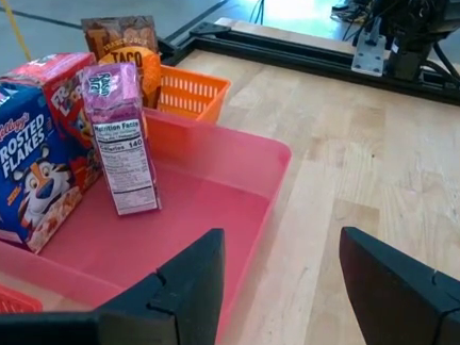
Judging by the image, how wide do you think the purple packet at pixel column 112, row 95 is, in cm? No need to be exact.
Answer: My estimate is 4 centimetres.
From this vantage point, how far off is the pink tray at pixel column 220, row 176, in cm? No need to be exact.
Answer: I'd say 37 centimetres.
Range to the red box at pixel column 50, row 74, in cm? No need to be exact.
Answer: I'd say 27 centimetres.
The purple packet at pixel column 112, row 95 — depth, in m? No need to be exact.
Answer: 0.26 metres from the camera.
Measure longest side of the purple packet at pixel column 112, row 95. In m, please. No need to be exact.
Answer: 0.13 metres end to end.
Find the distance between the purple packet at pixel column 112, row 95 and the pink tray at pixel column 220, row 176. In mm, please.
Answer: It's about 151 millimetres.
